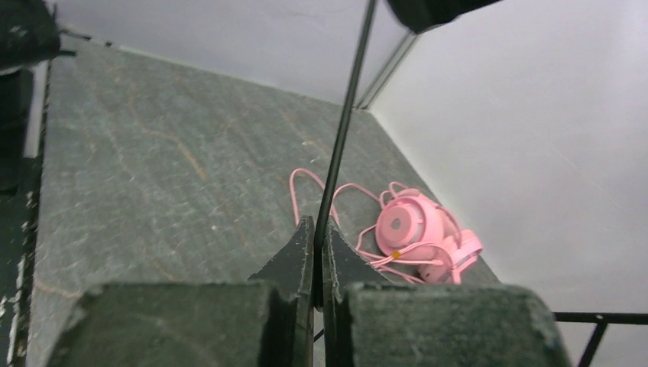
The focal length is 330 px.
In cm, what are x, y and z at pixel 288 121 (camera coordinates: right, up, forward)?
(-6.8, 12.7, 66.2)

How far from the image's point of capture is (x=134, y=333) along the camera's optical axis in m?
0.03

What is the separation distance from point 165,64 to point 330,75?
16.53 inches

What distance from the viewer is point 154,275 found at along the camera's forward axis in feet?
1.04

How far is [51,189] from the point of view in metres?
0.32

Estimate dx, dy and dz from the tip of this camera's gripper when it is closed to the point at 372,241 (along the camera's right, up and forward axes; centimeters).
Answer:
(8.1, -7.3, 37.5)

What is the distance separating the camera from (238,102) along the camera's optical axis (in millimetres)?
610

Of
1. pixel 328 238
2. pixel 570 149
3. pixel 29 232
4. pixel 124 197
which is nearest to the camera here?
pixel 328 238

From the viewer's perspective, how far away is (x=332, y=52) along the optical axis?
0.81 m

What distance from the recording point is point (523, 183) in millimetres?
654

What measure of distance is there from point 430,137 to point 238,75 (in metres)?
0.48

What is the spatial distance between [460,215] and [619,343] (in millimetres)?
332

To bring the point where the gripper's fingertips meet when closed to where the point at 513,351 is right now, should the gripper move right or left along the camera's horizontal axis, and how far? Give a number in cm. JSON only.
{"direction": "right", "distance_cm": 1.9}

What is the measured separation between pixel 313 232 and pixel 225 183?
35.7cm

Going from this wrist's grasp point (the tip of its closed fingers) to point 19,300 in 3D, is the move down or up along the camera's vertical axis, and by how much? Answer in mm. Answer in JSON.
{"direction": "down", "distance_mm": 72}

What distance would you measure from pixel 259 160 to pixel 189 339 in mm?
505

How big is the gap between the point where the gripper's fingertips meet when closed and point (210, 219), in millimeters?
281

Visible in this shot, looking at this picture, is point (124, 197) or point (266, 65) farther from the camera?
point (266, 65)

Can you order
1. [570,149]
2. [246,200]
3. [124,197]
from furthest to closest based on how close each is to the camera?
[570,149], [246,200], [124,197]

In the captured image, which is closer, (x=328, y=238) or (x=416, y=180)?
(x=328, y=238)

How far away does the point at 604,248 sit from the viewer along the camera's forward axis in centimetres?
55.5

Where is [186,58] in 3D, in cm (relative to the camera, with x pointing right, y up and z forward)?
(-28.2, 26.2, 68.3)

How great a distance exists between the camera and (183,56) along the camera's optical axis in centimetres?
67.9

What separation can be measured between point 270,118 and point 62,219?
1.283ft

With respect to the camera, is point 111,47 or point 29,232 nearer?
point 29,232

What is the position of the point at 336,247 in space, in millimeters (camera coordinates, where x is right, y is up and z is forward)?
(4, -19, 103)

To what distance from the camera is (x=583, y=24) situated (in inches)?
23.21
